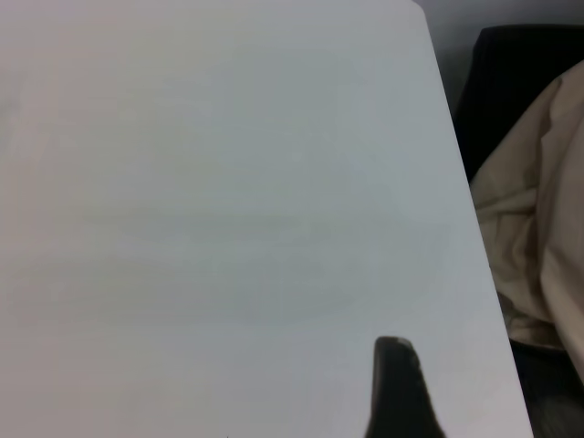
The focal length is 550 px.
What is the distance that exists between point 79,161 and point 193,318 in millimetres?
204

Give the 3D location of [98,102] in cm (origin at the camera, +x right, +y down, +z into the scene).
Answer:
(-20.1, -12.9, 59.5)

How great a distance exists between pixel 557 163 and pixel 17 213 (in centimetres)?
63.2

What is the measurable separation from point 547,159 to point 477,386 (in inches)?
15.05

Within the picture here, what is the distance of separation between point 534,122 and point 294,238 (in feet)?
1.485

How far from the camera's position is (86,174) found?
0.547 m

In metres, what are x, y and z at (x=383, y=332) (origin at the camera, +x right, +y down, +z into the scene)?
(0.085, 0.096, 0.492)

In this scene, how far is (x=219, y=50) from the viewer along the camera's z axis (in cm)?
65.4

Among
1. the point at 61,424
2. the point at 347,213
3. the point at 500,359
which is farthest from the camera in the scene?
the point at 347,213

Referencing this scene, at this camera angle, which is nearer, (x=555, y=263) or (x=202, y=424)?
(x=202, y=424)

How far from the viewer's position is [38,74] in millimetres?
607

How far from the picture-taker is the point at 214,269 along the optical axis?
508 mm

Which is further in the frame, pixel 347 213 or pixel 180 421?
pixel 347 213

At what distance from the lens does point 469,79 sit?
88.6 centimetres

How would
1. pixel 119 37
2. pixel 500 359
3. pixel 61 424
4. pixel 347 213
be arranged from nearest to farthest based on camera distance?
pixel 61 424, pixel 500 359, pixel 347 213, pixel 119 37

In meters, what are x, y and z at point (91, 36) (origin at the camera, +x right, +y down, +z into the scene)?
(-0.224, -0.215, 0.644)

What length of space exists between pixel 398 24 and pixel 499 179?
274mm

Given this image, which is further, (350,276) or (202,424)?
(350,276)

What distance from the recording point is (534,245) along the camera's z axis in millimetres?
754

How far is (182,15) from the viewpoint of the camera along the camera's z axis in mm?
678

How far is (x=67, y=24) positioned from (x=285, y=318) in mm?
436

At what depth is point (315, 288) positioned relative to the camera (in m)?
0.507

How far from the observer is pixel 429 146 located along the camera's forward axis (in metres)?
0.610
